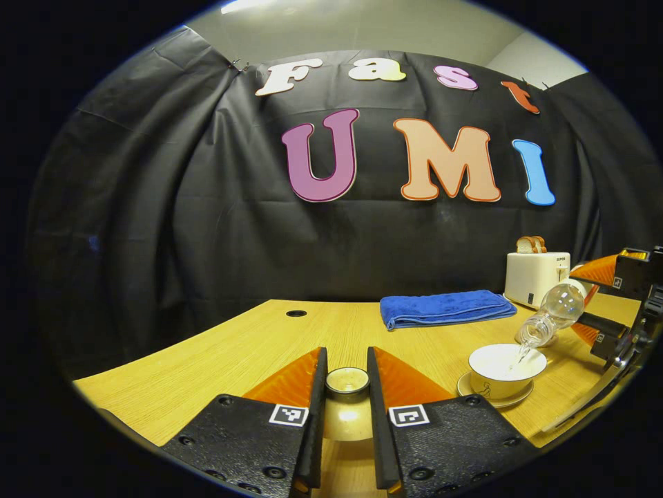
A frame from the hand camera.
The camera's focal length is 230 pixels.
Q: Which is the more distant of point (223, 342) and point (364, 263)?
(A) point (364, 263) (B) point (223, 342)
A: (A) point (364, 263)
Q: From this vantage point, how far off is point (217, 120)?
(A) 45.7 inches (B) 23.3 inches
A: (B) 23.3 inches
Q: How much farther off is point (460, 366) than point (429, 398)?
(A) 6.4 inches (B) 14.0 inches
A: (A) 6.4 inches
Q: At what distance from the camera does point (217, 184) appear?
(A) 24.0 inches (B) 15.9 inches
A: (A) 24.0 inches
Q: 50 inches — is point (298, 316) closer than that to the camera?
(A) No (B) Yes
A: (B) Yes
Q: how far is it point (298, 316) to point (460, 366)
(A) 10.7 inches (B) 7.2 inches (C) 15.8 inches (D) 23.4 inches
A: (C) 15.8 inches
